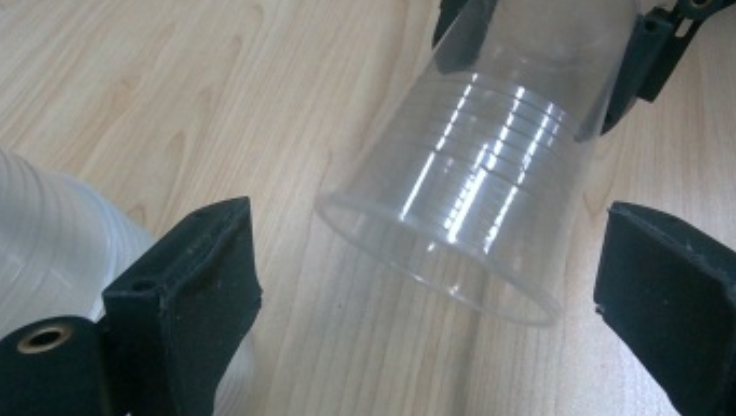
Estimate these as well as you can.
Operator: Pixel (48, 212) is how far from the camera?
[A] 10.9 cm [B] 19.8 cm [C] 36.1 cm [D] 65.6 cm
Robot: A
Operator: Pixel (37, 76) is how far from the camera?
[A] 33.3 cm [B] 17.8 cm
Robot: A
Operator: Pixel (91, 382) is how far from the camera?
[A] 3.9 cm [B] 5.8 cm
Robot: B
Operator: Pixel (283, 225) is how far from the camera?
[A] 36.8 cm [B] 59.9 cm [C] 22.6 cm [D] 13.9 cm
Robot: C
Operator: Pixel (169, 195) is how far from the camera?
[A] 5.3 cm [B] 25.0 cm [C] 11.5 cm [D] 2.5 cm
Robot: B
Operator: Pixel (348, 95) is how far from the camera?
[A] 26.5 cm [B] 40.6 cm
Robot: A
